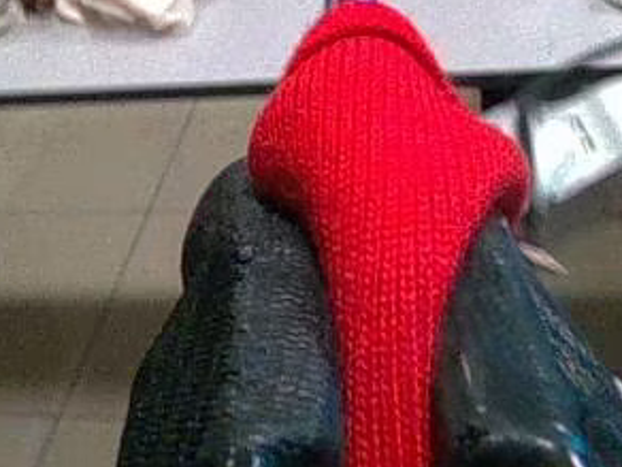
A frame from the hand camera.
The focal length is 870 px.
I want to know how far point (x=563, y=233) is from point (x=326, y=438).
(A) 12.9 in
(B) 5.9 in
(A) 12.9 in
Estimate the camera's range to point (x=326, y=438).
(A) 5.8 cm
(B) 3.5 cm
(A) 5.8 cm
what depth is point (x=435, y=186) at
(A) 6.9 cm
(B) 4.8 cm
(A) 6.9 cm
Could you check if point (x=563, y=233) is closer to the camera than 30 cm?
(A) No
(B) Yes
(A) No
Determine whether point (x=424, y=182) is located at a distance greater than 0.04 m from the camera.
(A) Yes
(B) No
(A) Yes
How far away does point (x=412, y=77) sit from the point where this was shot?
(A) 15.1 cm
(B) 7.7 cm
(B) 7.7 cm
